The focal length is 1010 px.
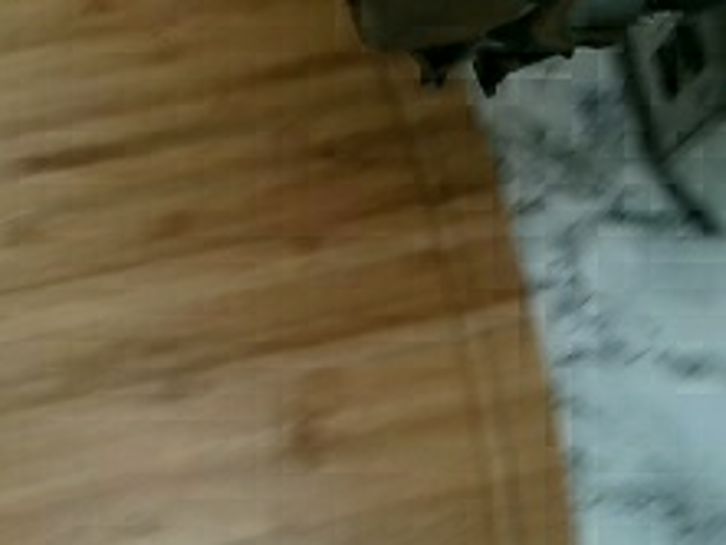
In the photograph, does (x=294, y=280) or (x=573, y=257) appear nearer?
(x=294, y=280)

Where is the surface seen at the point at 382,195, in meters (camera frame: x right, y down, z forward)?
(0.006, -0.025, 0.331)

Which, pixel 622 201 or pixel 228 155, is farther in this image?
pixel 622 201

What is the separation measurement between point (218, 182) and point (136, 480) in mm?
98

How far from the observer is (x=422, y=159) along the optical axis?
336mm

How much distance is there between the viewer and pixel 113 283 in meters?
0.315

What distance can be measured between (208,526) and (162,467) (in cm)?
2.2

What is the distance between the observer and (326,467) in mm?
308

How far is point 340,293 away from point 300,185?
0.038 m

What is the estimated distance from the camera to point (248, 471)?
0.305 metres

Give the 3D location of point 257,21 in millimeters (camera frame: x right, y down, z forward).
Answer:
(-36, -86, 341)

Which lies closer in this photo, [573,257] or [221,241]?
[221,241]

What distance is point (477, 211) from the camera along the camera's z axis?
333mm

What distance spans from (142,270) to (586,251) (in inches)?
5.90

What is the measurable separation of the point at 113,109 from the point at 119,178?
0.024 m

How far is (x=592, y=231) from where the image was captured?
1.162 feet

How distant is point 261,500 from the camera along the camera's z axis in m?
0.304

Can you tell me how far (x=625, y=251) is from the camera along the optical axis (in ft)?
1.160

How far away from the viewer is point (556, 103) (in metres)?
0.364

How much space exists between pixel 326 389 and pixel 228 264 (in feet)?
0.165

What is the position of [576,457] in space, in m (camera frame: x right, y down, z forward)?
(0.069, 0.060, 0.335)
